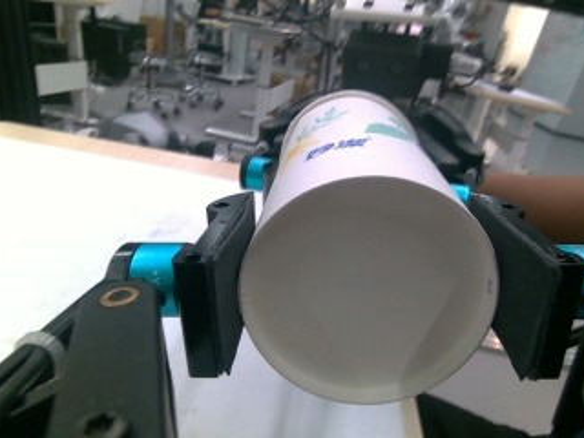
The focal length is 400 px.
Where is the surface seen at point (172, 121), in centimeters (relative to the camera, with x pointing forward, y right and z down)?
(299.2, -86.9, -71.9)

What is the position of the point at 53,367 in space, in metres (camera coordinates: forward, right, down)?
(0.064, -0.036, 0.023)

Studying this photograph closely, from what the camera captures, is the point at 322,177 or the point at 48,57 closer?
the point at 322,177

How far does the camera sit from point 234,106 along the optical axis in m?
3.742

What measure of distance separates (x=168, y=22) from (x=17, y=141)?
4586 millimetres

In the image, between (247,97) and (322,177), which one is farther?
(247,97)

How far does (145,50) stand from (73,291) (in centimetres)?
473.6

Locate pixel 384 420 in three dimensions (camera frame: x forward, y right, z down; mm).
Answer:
(232, 56, 121)

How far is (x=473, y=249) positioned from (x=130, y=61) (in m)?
4.433

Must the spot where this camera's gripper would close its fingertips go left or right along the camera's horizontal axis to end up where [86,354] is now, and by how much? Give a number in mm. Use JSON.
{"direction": "left", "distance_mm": 48}

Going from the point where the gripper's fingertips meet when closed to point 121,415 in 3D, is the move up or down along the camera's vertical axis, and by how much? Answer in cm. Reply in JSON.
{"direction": "down", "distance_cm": 1.6}

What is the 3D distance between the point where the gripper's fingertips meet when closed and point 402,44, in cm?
14.0

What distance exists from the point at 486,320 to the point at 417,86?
6.33 inches

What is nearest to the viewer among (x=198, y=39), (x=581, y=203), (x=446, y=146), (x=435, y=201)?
(x=435, y=201)

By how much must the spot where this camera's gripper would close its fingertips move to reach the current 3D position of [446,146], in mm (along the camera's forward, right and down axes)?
(95, 64, -46)

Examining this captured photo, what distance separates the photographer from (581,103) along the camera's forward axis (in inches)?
178.36

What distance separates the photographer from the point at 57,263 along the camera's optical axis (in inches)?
12.74

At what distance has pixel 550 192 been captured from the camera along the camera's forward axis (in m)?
0.323

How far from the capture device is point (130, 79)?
160.26 inches

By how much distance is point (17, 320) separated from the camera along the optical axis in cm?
26.6

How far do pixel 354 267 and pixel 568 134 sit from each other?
5918 mm

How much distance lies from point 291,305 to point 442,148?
155 millimetres

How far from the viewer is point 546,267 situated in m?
0.072

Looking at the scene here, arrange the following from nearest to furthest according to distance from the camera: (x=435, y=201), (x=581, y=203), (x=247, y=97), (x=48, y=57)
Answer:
1. (x=435, y=201)
2. (x=581, y=203)
3. (x=48, y=57)
4. (x=247, y=97)

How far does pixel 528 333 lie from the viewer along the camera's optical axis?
76 mm

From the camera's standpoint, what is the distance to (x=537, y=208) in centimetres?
32.1

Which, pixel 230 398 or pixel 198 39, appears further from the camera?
pixel 198 39
